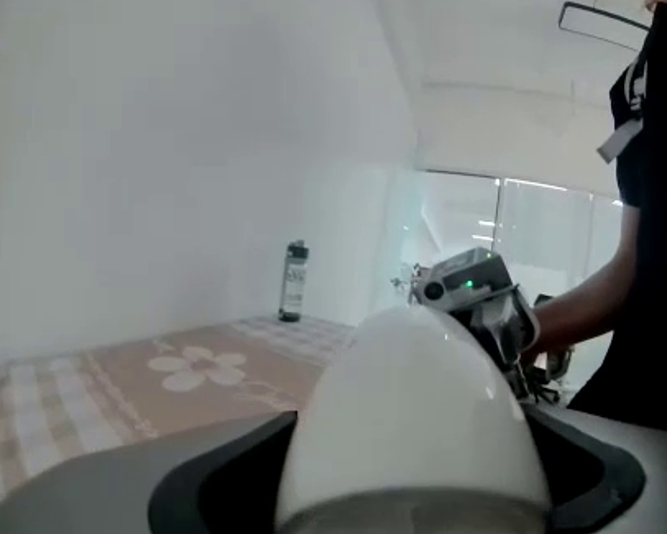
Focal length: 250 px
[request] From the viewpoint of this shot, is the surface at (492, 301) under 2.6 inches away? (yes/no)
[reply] No
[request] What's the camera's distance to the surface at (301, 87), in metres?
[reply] Approximately 0.818 metres.
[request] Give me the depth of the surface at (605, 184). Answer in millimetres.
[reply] Around 1680 millimetres.
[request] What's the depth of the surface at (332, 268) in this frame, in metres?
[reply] Estimated at 1.272 metres.
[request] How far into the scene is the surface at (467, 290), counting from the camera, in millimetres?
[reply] That's 189 millimetres.
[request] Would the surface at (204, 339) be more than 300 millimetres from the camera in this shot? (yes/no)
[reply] Yes
